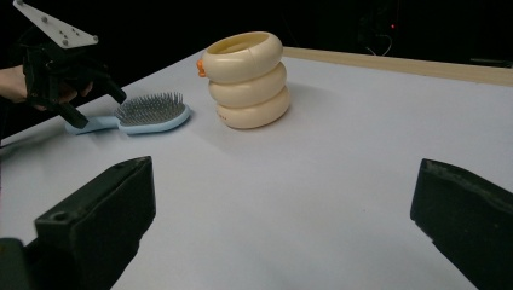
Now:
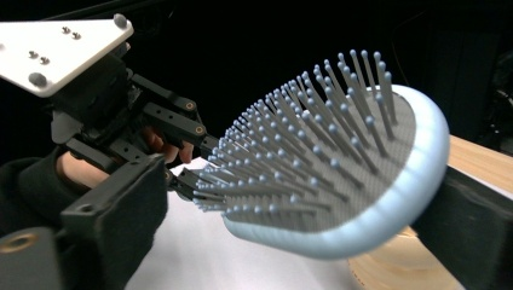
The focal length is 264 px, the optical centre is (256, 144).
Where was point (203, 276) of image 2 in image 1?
[102, 159]
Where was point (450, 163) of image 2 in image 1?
[304, 62]
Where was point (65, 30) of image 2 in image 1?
moved
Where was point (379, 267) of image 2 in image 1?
[227, 89]
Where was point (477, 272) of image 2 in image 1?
on the gripper
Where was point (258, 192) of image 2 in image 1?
moved
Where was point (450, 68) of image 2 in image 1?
[329, 30]
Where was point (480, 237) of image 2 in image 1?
on the gripper
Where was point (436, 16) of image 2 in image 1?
out of view
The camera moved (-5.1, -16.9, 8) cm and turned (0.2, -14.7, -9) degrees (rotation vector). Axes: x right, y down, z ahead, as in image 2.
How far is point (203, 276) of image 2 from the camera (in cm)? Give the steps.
Match in image 1: (102, 159)
Lens distortion: small
Corrected for the turn = (102, 159) rotated by (-0.2, 14.7, 9) degrees = (182, 142)
Shift in y = 142 - 276 = -134 px
Pixels from centre = 142 - 144 = -2 px
Depth = (focal length * move down - pixels from centre * move ahead) / shift = (264 * (-16.9) - (-2) * 8) / (-134) = (-4461.6 - (-16)) / (-134) = -4445.6 / (-134) = 33.2 cm
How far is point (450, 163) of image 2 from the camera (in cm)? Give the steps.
Match in image 1: (304, 62)
Lens distortion: small
Corrected for the turn = (304, 62) rotated by (-0.2, 14.7, 9) degrees = (393, 70)
Shift in y = 70 - 163 = -93 px
Pixels from centre = 70 - 144 = -74 px
Depth = (focal length * move down - pixels from centre * move ahead) / shift = (264 * (-16.9) - (-74) * 8) / (-93) = (-4461.6 - (-592)) / (-93) = -3869.6 / (-93) = 41.6 cm
